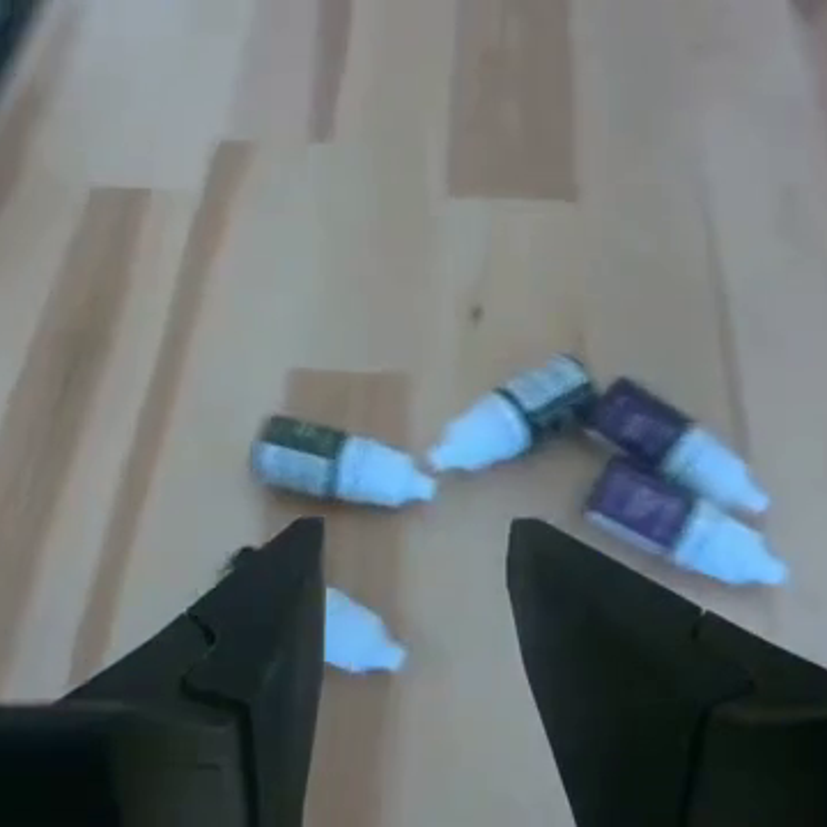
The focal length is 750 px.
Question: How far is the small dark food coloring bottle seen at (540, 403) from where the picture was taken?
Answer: 199 millimeters

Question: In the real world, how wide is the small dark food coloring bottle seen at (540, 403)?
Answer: 17 millimeters

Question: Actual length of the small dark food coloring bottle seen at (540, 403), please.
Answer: 48 millimeters

